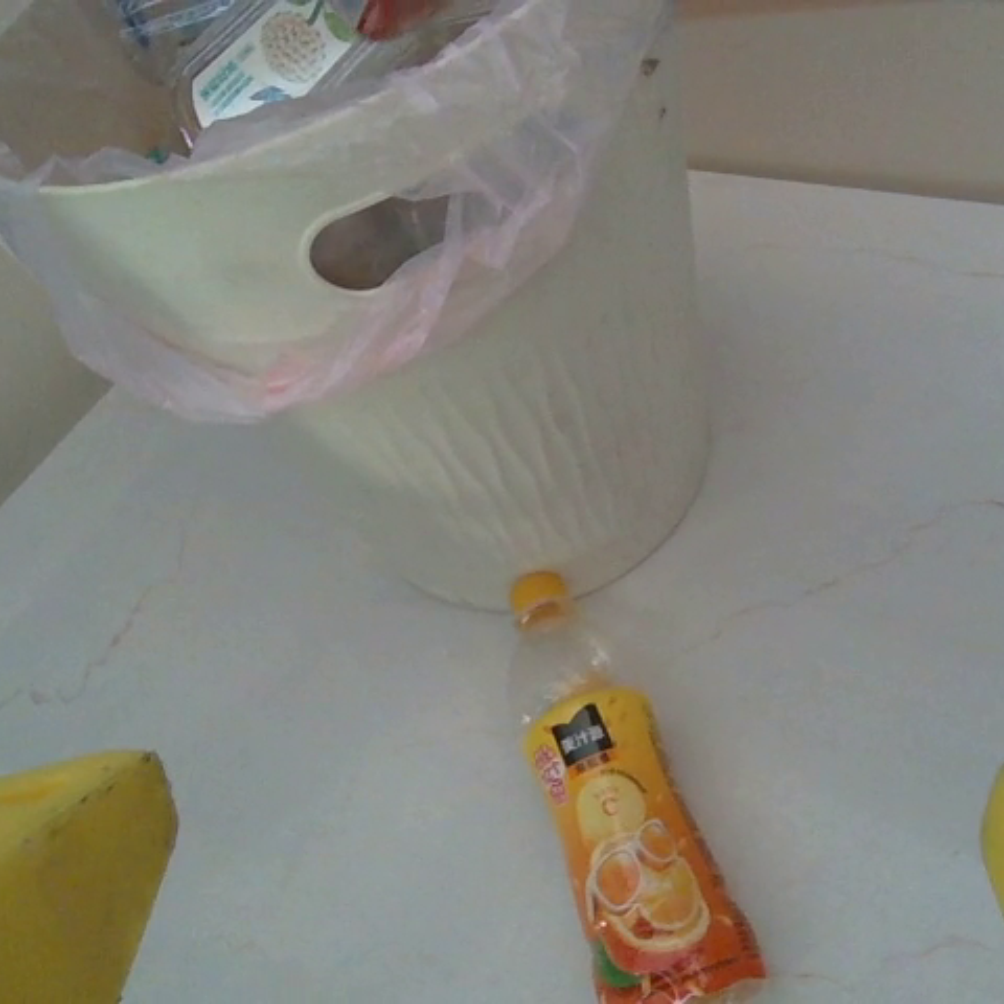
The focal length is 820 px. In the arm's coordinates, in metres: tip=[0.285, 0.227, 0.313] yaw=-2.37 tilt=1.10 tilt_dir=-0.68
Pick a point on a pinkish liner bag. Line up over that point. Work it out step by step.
Pinkish liner bag: pixel (214, 337)
Going straight down, the gripper lands at: (750, 1003)
Gap right in the image ≈ -0.132 m
Gap up in the image ≈ 0.166 m
Image right, in the arm's axes = (cos(yaw), sin(yaw)) = (cos(-2.37), sin(-2.37)) = (-0.717, -0.697)
Image up, in the arm's axes = (-sin(yaw), cos(yaw)) = (0.697, -0.717)
Move = gap right × image right + gap up × image up = -0.132 × (-0.717, -0.697) + 0.166 × (0.697, -0.717) = (0.210, -0.027) m
New position = tip + move = (0.285, 0.227) + (0.210, -0.027) = (0.495, 0.200) m
Distance to move = √(0.210² + (-0.027)²) = 0.212 m
Already lined up (within 0.02 m)? 0.212 ≥ 0.02, so no
